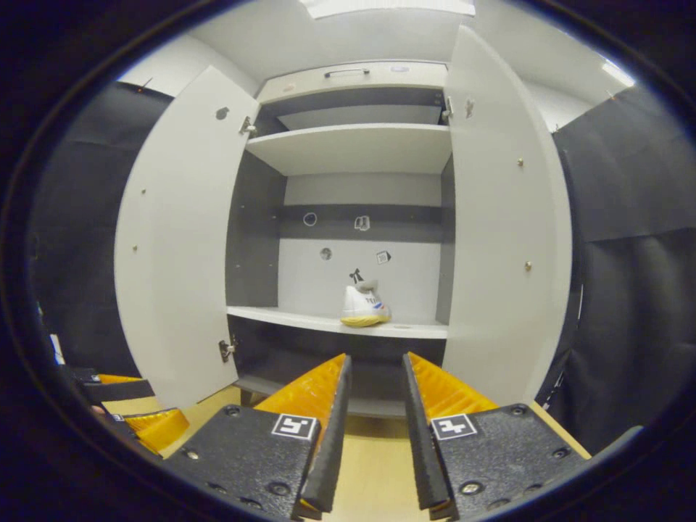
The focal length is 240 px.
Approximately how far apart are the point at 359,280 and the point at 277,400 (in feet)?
1.922

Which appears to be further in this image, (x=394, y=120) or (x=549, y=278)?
(x=394, y=120)

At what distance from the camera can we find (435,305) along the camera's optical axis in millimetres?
615

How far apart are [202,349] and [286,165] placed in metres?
0.581

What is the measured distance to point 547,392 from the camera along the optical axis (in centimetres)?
64.8

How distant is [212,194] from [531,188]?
1.676 ft

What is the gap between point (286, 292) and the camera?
72.3cm

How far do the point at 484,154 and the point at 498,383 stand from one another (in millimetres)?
286

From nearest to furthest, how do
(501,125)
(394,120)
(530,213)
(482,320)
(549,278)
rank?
1. (549,278)
2. (530,213)
3. (501,125)
4. (482,320)
5. (394,120)

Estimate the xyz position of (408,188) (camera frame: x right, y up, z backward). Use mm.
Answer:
(172, 240, -628)

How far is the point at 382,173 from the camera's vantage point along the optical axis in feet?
2.118

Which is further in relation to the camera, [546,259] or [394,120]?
[394,120]

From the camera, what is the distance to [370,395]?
43.8 cm

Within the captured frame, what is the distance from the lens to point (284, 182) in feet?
2.304

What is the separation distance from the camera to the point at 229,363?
0.439 meters

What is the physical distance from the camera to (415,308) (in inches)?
24.77

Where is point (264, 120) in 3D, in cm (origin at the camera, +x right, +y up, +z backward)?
(-24.4, 43.7, -49.9)

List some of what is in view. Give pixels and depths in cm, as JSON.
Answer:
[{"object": "shelf shoe", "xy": [365, 304], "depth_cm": 38.4}]
